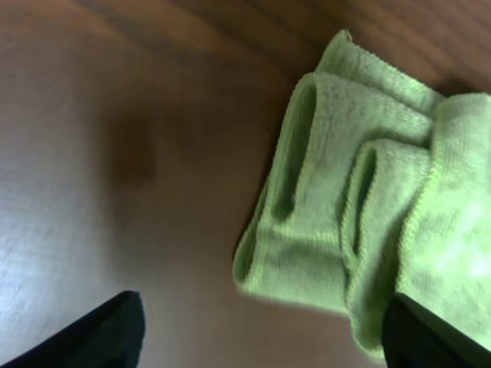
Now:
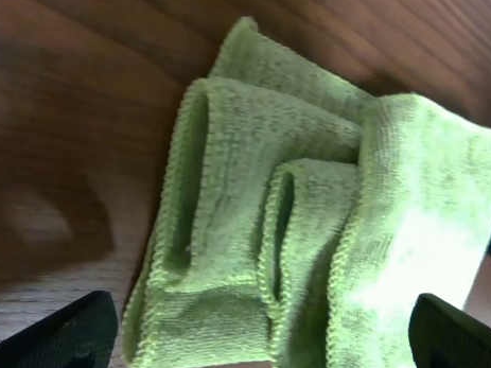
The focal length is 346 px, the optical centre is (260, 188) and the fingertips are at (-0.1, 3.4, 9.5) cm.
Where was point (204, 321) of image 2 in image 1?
[297, 261]
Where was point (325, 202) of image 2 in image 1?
[400, 173]
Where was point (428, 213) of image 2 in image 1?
out of view
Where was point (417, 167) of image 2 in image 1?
[484, 154]
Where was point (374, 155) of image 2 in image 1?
[444, 140]
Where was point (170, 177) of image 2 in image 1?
[280, 147]
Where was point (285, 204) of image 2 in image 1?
[367, 175]
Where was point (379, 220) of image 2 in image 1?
[446, 194]
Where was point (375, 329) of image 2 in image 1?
[440, 293]
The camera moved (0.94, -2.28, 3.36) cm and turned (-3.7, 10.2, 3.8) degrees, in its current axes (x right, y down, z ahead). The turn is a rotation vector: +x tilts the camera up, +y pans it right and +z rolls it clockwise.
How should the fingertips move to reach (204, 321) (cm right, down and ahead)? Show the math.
Match in image 1: (297, 261)
Lens distortion: small
Corrected for the turn = (297, 261) rotated by (3.7, -10.2, -3.8) degrees = (239, 237)
Shift in y = 237 - 321 = -84 px
Pixels from centre = 237 - 188 = 49 px
Depth = (focal length * move down - pixels from centre * move ahead) / shift = (346 * (-2.28) - 49 * 3.36) / (-84) = (-788.88 - 164.64) / (-84) = -953.52 / (-84) = 11.4 cm
Right of the camera = (x - centre x) * depth / focal length = (204 - 260) * 11.4 / 346 = -1.8 cm
Down from the camera = (y - centre y) * depth / focal length = (321 - 188) * 11.4 / 346 = 4.4 cm
From the fingertips = (right, down, depth) - fingertips = (-1.8, 4.4, 11.4) - (-0.1, 3.4, 9.5) = (-1.7, 1.0, 1.9) cm
Would closing now pinch that exact spot? maybe
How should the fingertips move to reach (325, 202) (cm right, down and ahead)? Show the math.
Match in image 1: (400, 173)
Lens distortion: small
Corrected for the turn = (400, 173) rotated by (3.7, -10.2, -3.8) degrees = (331, 145)
Shift in y = 145 - 202 = -57 px
Pixels from centre = 145 - 188 = -43 px
Depth = (focal length * move down - pixels from centre * move ahead) / shift = (346 * (-2.28) - (-43) * 3.36) / (-57) = (-788.88 - (-144.48)) / (-57) = -644.4 / (-57) = 11.3 cm
Right of the camera = (x - centre x) * depth / focal length = (325 - 260) * 11.3 / 346 = 2.1 cm
Down from the camera = (y - centre y) * depth / focal length = (202 - 188) * 11.3 / 346 = 0.5 cm
From the fingertips = (right, down, depth) - fingertips = (2.1, 0.5, 11.3) - (-0.1, 3.4, 9.5) = (2.2, -2.9, 1.8) cm
Would closing now pinch that exact spot? no
